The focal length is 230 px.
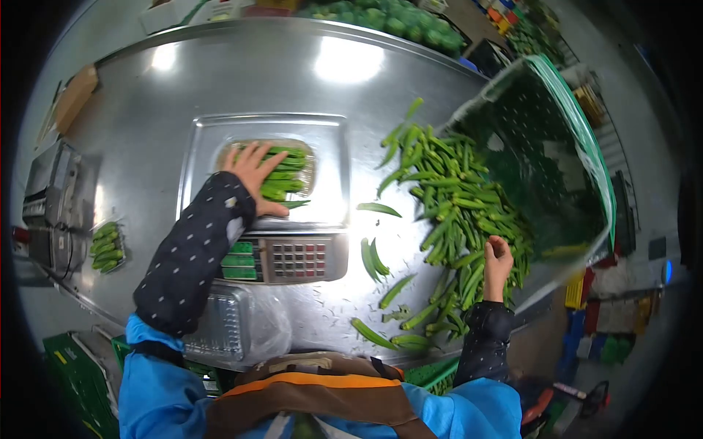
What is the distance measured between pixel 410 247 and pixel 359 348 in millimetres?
286

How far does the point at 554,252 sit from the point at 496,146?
48.9cm

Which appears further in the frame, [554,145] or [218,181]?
[554,145]

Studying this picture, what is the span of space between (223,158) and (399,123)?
0.486m

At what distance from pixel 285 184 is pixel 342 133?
6.29 inches

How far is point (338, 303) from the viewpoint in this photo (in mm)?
487

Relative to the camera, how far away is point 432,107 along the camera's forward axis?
67.5 cm

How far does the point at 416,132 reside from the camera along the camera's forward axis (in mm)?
604

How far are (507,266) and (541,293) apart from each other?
30.4 cm

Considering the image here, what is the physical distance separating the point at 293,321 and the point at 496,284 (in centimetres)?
44.1

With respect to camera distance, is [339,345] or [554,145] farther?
[554,145]

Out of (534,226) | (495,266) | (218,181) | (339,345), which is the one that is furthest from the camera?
(534,226)

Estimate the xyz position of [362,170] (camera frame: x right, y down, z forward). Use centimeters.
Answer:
(2.3, -11.2, 56.5)

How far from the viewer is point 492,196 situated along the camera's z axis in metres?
0.632

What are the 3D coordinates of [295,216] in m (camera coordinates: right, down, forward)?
(-0.103, 0.002, 0.391)

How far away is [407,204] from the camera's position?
0.580 meters

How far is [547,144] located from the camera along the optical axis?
1.976 feet

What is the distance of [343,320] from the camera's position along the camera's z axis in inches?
18.82

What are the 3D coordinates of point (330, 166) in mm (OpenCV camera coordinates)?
(-44, -91, 417)

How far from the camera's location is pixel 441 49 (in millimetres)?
1365

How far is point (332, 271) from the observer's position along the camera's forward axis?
1.496 feet

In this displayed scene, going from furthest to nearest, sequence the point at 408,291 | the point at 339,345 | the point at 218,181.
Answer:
the point at 408,291, the point at 339,345, the point at 218,181

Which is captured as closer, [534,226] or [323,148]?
[323,148]
